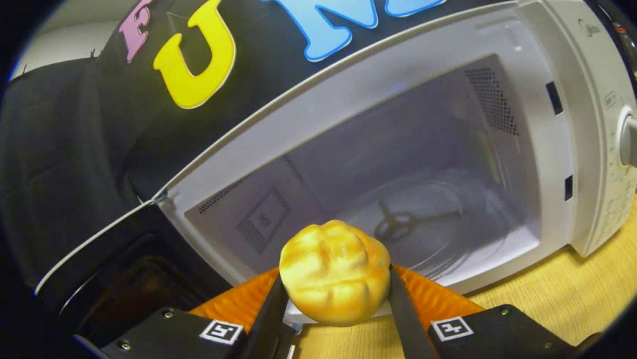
The range from the camera to the golden bun seen at (335, 271) is 111 millimeters.
Relative to the camera, the spot at (431, 287) sits at a depth of 99 millimeters.
Of the pair the spot at (219, 223) and the spot at (357, 305), the one farther out is the spot at (219, 223).
Comparing how far the spot at (458, 306) and the spot at (322, 239) are from the camera, the nearer is the spot at (458, 306).
A straight line from the golden bun seen at (335, 271) to the spot at (219, 223) would be 143 millimeters long.
The spot at (165, 50) is farther from the camera than the spot at (187, 185) by 335 millimeters.
